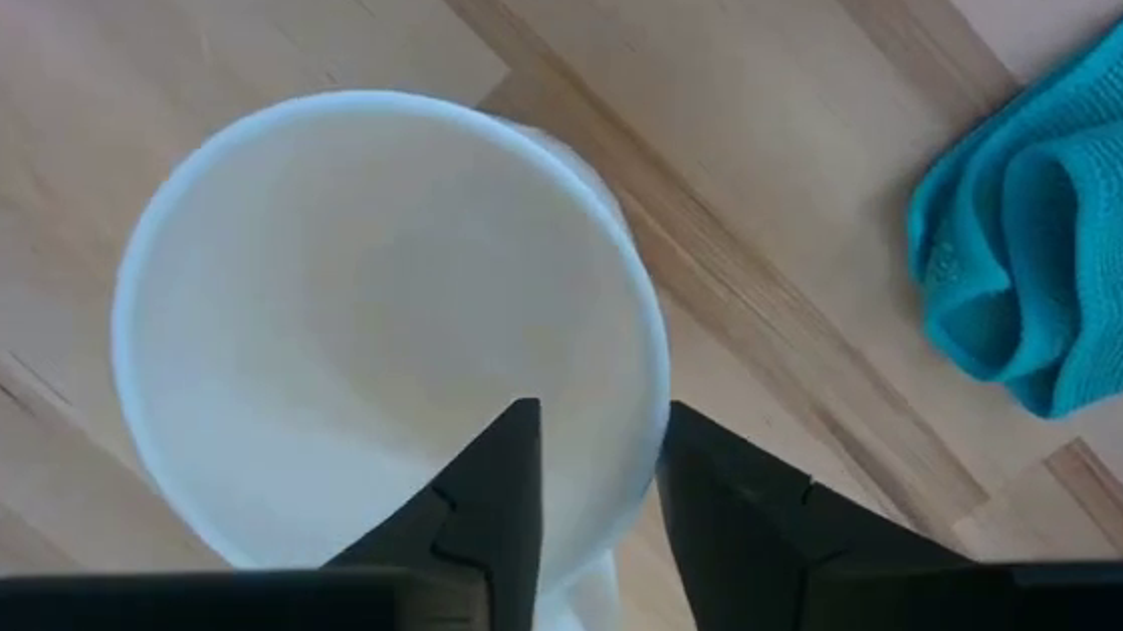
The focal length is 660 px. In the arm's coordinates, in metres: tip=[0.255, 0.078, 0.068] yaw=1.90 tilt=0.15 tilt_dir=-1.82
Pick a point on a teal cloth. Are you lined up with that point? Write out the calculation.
Teal cloth: at (1051, 218)
Spot straight below the gripper: (615, 421)
Error right in the image ≈ 0.099 m
Error up in the image ≈ 0.029 m
Image right, in the arm's axes = (cos(yaw), sin(yaw)) = (cos(1.90), sin(1.90)) = (-0.323, 0.946)
Image up, in the arm's axes = (-sin(yaw), cos(yaw)) = (-0.946, -0.323)
Move = error right * image right + error up * image up = 0.099 * (-0.323, 0.946) + 0.029 * (-0.946, -0.323) = (-0.059, 0.084) m
Goal = tip + move = (0.255, 0.078) + (-0.059, 0.084) = (0.196, 0.162) m
Length of the move = sqrt((-0.059)^2 + 0.084^2) = 0.103 m
Lined up (within 0.02 m)? 0.103 >= 0.02, so no
